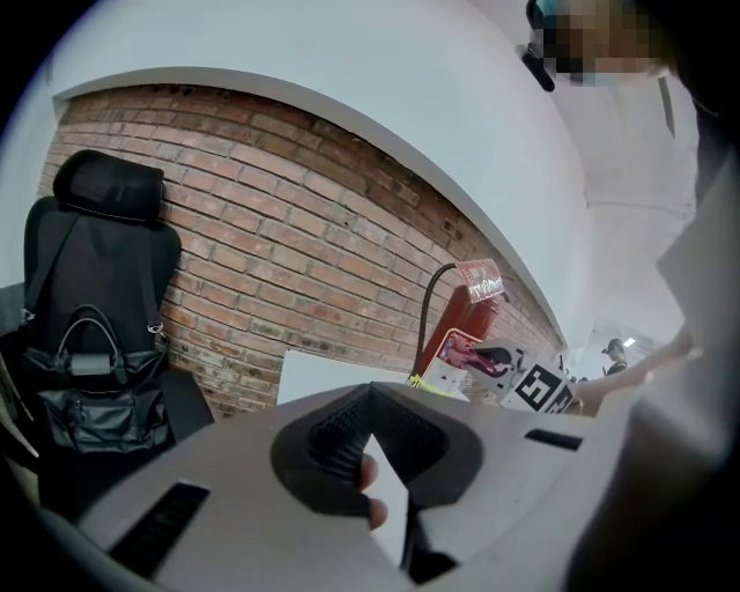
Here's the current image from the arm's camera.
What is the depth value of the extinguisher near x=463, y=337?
36.7 centimetres.
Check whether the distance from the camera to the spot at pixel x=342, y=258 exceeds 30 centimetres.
Yes.
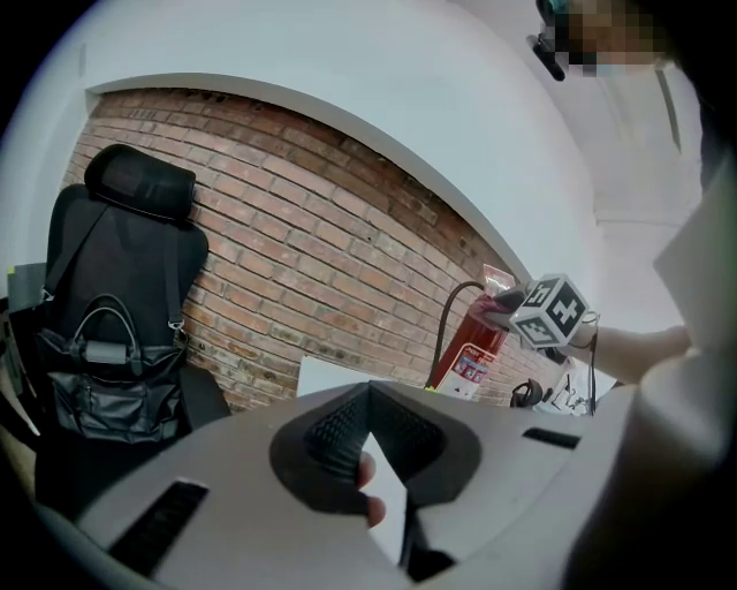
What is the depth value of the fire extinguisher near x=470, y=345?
38.3 centimetres.
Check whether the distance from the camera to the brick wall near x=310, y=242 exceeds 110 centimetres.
No.
